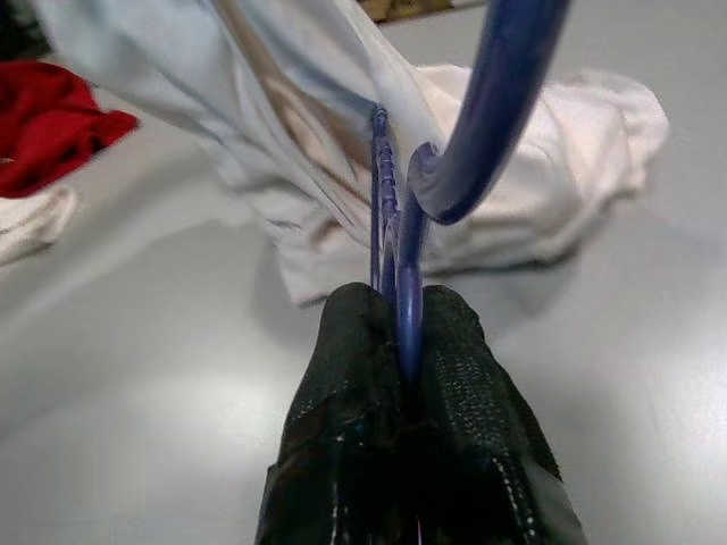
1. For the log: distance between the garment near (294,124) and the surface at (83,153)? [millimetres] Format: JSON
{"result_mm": 416}
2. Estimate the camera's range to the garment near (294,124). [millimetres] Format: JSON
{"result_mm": 205}
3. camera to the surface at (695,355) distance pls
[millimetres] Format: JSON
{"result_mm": 190}
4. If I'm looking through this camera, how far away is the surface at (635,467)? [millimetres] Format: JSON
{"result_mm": 166}
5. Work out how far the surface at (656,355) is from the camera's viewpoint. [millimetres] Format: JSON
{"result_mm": 194}
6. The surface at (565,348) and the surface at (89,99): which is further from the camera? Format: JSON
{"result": "surface at (89,99)"}
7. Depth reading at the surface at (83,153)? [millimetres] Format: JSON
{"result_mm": 507}
